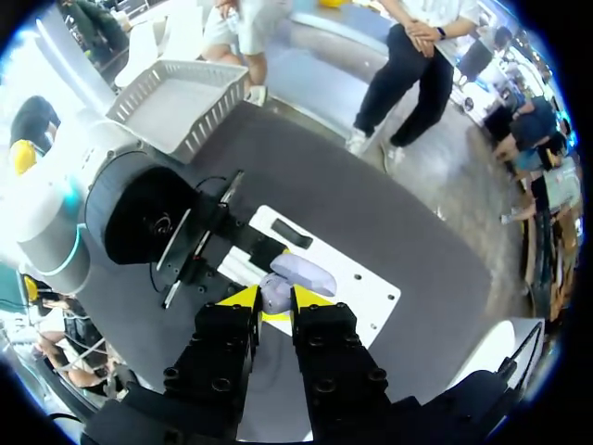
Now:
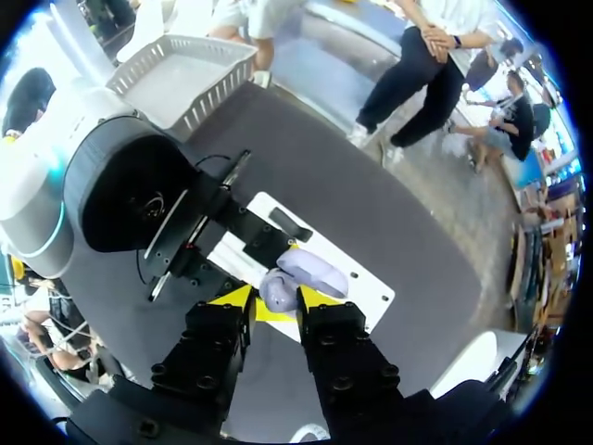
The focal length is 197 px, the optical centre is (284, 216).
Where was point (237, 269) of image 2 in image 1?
[245, 278]
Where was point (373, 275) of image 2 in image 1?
[378, 276]
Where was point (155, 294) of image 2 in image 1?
[167, 301]
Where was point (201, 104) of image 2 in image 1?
[200, 127]
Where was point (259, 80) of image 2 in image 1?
[256, 95]
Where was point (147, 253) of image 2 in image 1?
[159, 265]
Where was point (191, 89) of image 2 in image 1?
[189, 112]
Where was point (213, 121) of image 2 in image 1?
[213, 142]
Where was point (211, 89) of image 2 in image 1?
[208, 112]
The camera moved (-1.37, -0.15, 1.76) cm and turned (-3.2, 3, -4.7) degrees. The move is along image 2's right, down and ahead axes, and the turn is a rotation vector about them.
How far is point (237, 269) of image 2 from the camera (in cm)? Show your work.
In image 1: (245, 278)
Lens distortion: small
Without the rotation = (245, 278) rotated by (3.2, -3, 4.7) degrees = (230, 263)
Shift in x = 230 - 237 = -7 px, too small to triangulate
Depth by eye ~ 27.7 cm
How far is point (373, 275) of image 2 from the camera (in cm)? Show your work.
In image 1: (378, 276)
Lens distortion: too large to triangulate
Depth by eye ~ 29.3 cm
